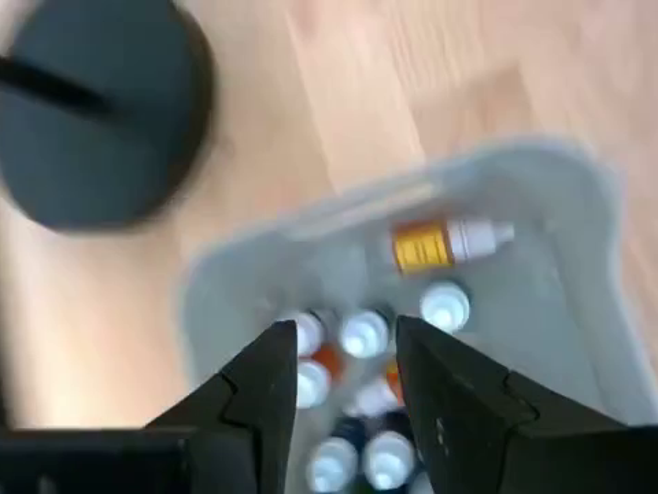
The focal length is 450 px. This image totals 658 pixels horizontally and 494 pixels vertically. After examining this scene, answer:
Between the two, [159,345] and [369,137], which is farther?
[159,345]

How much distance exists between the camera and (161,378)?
9.18 inches

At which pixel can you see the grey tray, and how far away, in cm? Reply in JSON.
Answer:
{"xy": [553, 185], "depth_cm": 17.7}

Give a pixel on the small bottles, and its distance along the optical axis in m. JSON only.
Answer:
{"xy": [366, 331], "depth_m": 0.185}

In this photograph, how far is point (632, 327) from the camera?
0.559 ft

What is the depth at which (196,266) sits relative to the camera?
222 millimetres

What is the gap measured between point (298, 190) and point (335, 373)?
0.09 meters

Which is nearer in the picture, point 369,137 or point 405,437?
point 405,437

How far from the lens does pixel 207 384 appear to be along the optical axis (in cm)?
6.9

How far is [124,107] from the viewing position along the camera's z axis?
0.21 m

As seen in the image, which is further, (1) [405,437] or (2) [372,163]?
(2) [372,163]

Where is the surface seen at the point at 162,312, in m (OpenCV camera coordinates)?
(-0.089, 0.035, 0.232)

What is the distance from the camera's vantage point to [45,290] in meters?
0.26

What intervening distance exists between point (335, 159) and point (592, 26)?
111mm

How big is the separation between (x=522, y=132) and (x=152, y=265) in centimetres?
18.9

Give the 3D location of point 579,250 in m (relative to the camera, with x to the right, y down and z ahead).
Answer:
(0.095, 0.001, 0.174)

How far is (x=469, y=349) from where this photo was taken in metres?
0.09

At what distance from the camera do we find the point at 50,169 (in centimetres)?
22.1

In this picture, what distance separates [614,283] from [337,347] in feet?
0.37
